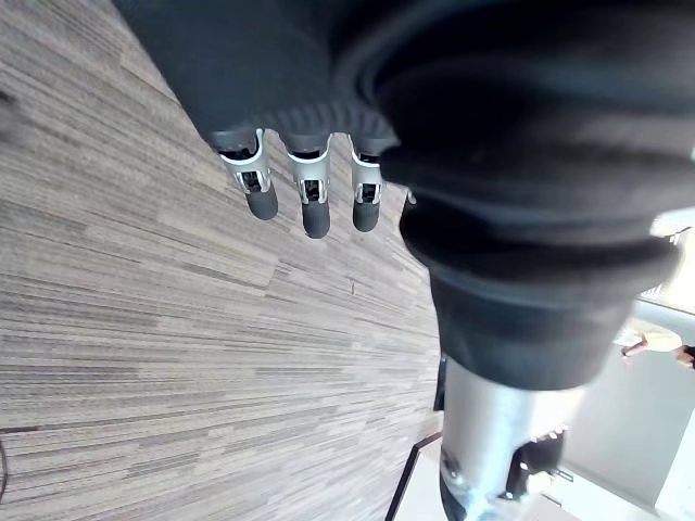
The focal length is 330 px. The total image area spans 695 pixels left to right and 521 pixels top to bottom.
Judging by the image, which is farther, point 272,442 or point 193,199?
point 272,442

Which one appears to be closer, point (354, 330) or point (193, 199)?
point (193, 199)

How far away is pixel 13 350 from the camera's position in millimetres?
493

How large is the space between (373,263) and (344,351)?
36.0 centimetres

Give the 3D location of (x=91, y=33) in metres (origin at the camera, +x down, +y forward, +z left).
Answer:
(-0.339, 0.448, 0.370)

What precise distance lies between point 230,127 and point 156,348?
28.46 inches

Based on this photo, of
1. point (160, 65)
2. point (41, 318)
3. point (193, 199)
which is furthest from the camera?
point (193, 199)

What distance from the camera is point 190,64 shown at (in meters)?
0.06

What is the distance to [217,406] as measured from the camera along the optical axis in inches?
33.43

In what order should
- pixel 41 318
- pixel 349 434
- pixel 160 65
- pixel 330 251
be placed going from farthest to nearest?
pixel 349 434
pixel 330 251
pixel 41 318
pixel 160 65

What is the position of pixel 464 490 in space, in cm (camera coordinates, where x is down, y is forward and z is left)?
(8.7, 13.2, -4.4)

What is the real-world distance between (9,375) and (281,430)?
0.78 meters

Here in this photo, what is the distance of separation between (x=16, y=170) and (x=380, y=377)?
4.851ft

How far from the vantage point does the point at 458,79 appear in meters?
0.05

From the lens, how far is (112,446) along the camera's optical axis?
2.177 feet

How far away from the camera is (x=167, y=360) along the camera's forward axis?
696 mm

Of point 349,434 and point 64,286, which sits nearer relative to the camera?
point 64,286

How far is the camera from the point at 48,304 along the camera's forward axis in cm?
50.9

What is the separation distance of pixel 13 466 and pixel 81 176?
0.50m

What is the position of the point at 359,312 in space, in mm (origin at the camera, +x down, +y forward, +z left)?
(149, 1260, -16)

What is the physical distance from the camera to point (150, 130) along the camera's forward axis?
540 millimetres

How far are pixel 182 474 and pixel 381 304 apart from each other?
86.4 centimetres

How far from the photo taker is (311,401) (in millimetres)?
1195
